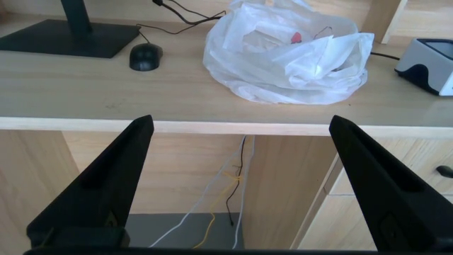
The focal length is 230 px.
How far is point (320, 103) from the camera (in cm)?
34.2
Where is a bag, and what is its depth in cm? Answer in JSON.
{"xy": [291, 52], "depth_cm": 30.9}
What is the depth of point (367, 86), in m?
0.421
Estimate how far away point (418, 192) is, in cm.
7.9
